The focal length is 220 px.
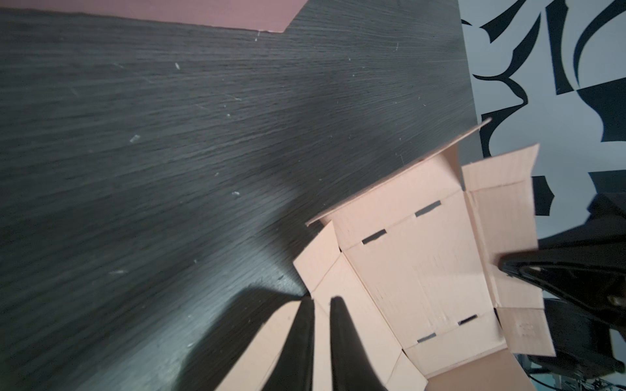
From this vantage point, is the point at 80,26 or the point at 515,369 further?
the point at 515,369

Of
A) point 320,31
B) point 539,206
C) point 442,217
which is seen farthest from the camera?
point 539,206

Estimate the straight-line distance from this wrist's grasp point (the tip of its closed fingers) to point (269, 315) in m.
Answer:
0.07

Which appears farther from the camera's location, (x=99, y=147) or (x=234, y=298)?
(x=234, y=298)

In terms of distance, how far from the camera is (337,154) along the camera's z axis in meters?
0.19

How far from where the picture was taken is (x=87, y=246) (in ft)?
0.30

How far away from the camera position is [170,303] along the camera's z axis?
108mm

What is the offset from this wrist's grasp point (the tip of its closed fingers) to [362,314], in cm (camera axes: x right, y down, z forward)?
(3.6, 5.2, 9.3)

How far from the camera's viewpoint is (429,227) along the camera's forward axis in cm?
16.6

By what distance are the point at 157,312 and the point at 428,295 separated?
0.652ft

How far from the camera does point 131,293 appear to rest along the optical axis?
99 mm

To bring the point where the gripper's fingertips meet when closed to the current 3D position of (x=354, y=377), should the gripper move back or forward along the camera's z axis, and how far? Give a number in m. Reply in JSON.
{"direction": "back", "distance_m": 0.037}

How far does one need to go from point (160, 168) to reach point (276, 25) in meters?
0.12

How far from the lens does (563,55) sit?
1.423ft

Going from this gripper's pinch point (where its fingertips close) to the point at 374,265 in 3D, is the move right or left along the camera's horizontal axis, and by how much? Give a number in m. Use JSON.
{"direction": "right", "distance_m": 0.045}

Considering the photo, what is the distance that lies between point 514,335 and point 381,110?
9.83 inches

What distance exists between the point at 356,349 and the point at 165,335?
0.10 metres

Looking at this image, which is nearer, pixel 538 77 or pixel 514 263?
pixel 514 263

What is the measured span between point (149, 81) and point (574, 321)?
1.698 ft

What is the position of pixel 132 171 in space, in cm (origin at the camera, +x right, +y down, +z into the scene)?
(-8.8, -0.7, 10.2)

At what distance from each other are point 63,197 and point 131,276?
40mm

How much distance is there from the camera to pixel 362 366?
6.0 cm

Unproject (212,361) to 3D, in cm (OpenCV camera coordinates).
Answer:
(-5.9, 8.9, 11.9)

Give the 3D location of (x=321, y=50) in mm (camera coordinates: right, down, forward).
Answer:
(1, -109, 188)

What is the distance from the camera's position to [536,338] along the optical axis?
205 millimetres

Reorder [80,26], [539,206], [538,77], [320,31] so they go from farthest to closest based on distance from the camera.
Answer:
[539,206], [538,77], [320,31], [80,26]

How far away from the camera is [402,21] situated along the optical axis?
0.29 m
